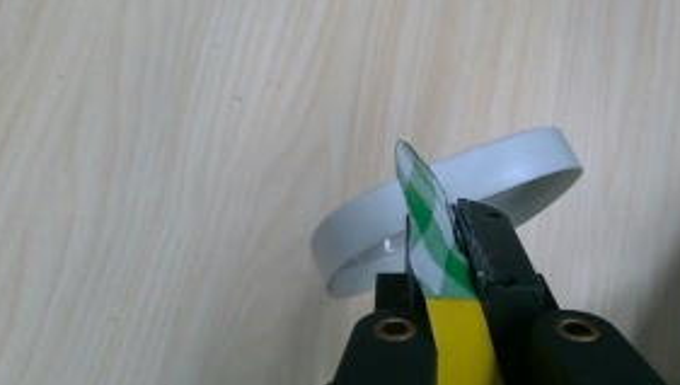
depth of the surface at x=623, y=286
In cm, please. Roughly is fine. Leave out the unit. 28
depth of the surface at x=306, y=257
In cm, please. Roughly is fine. Leave out the unit. 29
depth of the surface at x=66, y=85
In cm, please. Roughly is fine. Leave out the unit. 32
depth of the surface at x=286, y=56
In cm, please. Roughly is fine. Leave out the unit. 32
depth of the surface at x=506, y=173
In cm, please. Roughly is fine. Leave out the unit. 11
depth of the surface at x=603, y=134
In cm, please. Roughly is fine. Leave out the unit. 31
